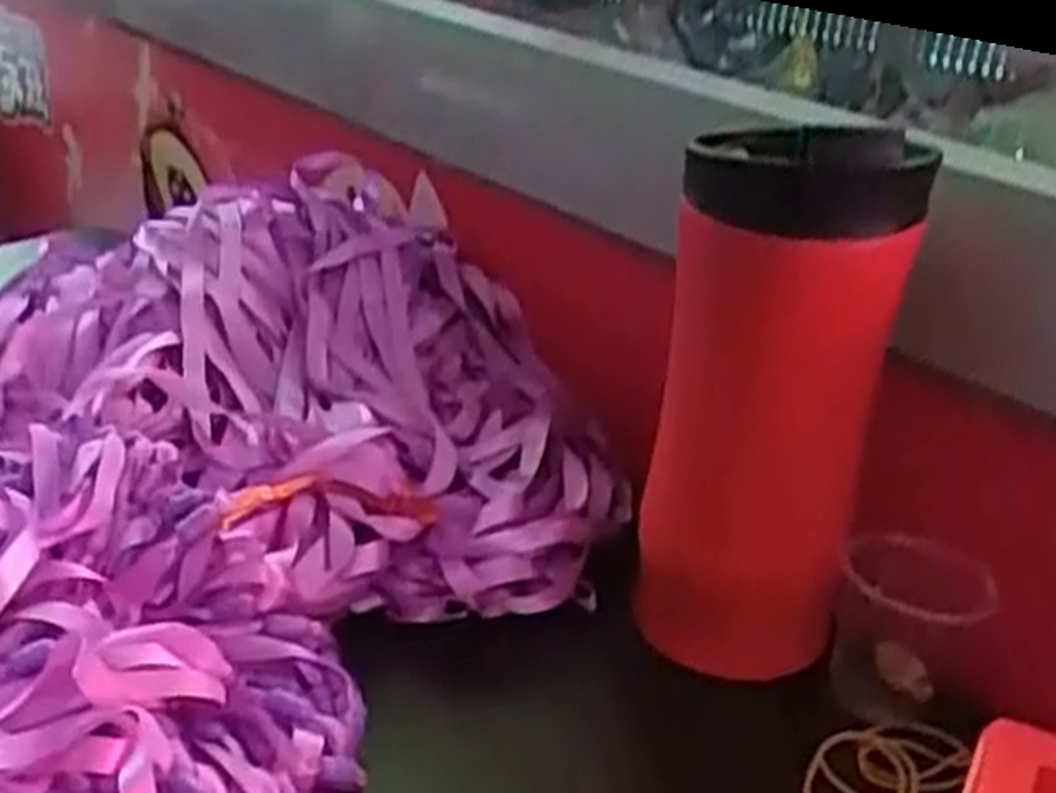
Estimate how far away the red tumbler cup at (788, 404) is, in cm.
43.3
